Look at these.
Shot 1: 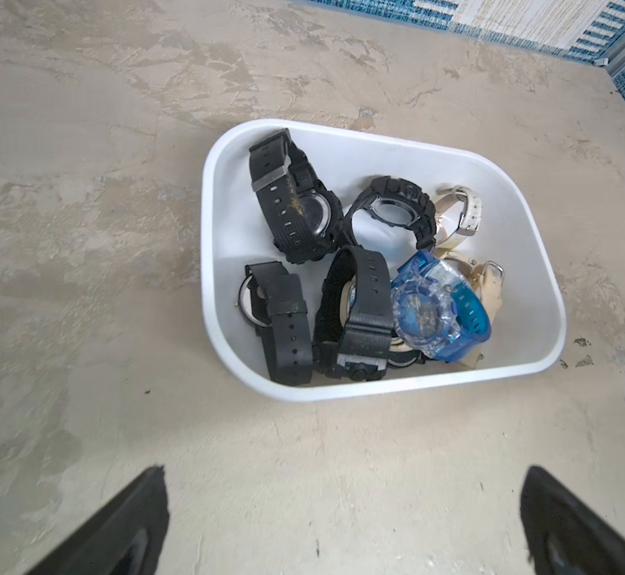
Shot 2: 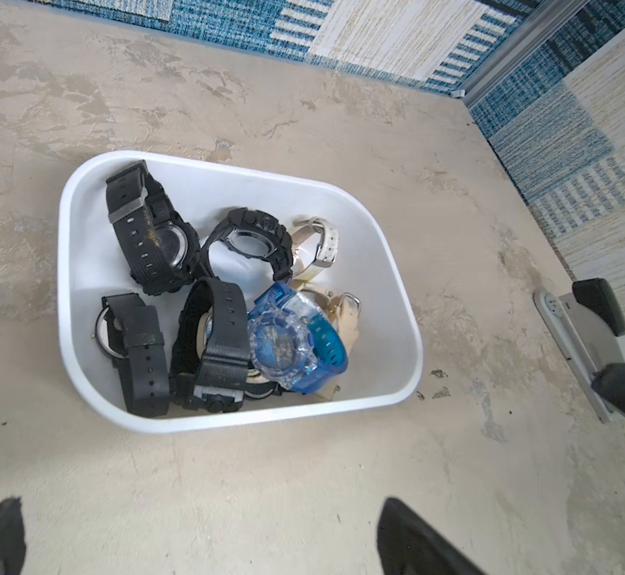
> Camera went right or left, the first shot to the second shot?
right
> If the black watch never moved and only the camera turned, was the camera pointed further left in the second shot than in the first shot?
no
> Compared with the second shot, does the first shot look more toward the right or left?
left
